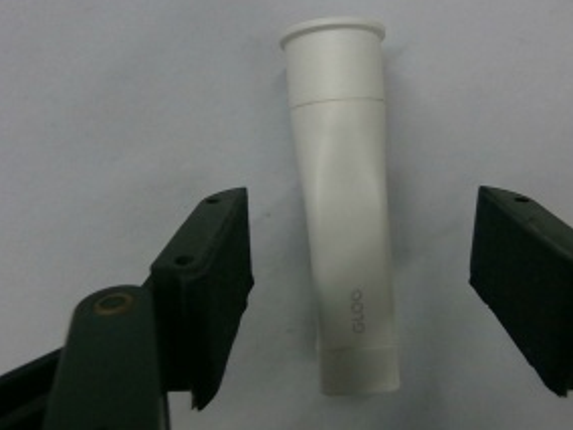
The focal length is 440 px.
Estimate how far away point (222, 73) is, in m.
0.13
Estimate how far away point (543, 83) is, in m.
0.13
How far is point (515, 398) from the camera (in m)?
0.13
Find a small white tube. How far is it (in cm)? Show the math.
Location: (344, 219)
Edges: (331, 19), (347, 394)
Size in pixels = sqrt((347 - 331)^2 + (394 - 19)^2) = 375 px
Real size: about 9.3 cm
Depth = focal length * real size / size in pixels = 440 * 9.3 / 375 = 10.9 cm
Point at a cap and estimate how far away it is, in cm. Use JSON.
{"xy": [337, 59], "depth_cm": 10.7}
